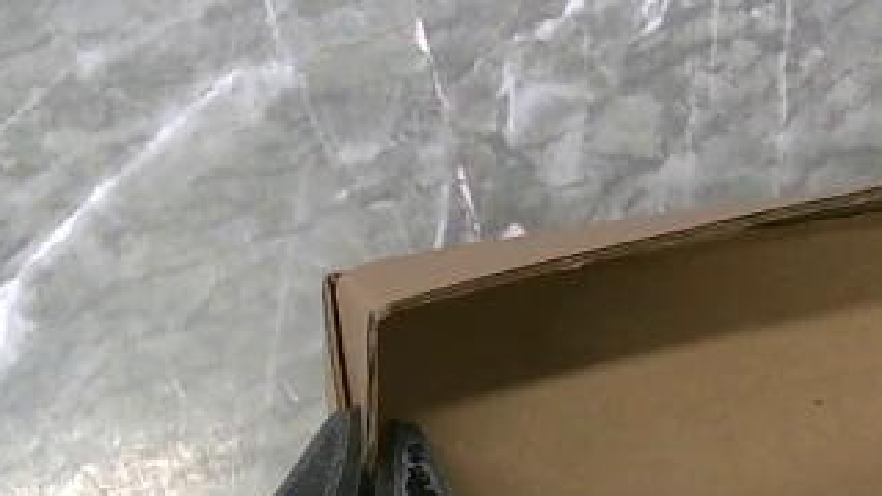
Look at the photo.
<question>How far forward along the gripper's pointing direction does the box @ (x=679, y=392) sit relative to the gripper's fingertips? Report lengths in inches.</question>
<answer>The box @ (x=679, y=392): 0.7in.</answer>
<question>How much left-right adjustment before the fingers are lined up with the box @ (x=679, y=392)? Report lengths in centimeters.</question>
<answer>Best guess: 4.5cm right.</answer>
